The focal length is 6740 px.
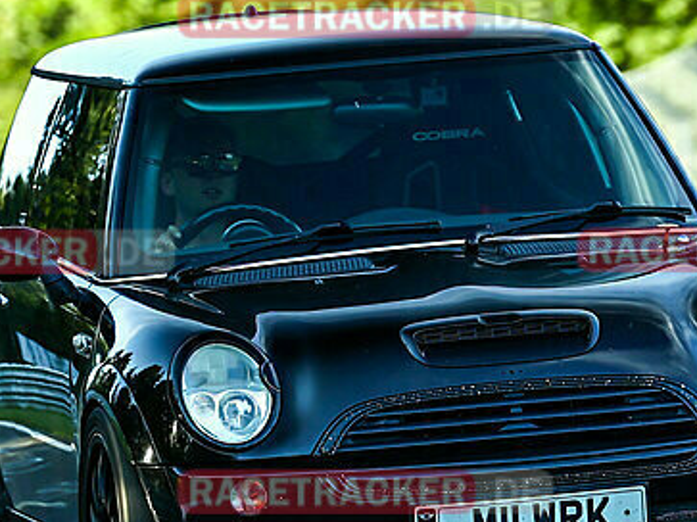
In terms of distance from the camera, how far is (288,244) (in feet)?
61.7

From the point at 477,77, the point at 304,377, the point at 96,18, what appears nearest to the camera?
the point at 304,377

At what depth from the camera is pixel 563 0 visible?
218 feet

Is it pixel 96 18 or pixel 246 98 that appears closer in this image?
pixel 246 98

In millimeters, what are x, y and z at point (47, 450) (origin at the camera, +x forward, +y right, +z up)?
(19562, -875, -549)

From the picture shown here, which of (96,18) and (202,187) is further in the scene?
(96,18)

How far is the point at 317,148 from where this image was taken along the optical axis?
63.9 feet

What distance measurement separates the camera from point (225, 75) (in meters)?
19.8

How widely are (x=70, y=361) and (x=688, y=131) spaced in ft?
95.7

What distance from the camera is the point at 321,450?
16842mm

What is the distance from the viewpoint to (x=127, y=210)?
19.2 meters

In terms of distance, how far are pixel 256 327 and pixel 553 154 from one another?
280cm

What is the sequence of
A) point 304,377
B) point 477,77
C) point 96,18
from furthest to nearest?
point 96,18 → point 477,77 → point 304,377

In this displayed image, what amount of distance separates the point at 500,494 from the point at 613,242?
1942 millimetres

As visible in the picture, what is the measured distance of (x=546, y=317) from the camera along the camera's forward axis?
17248 millimetres

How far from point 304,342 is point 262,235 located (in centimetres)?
187

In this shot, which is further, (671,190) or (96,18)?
(96,18)

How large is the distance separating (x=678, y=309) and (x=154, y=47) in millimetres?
3554

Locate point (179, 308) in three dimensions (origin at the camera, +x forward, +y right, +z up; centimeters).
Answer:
(1774, -44, -12)

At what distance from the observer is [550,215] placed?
19.3 metres

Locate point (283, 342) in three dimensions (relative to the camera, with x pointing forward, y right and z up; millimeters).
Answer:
(17140, -166, -208)

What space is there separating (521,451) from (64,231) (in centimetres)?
362

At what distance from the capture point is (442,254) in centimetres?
1841
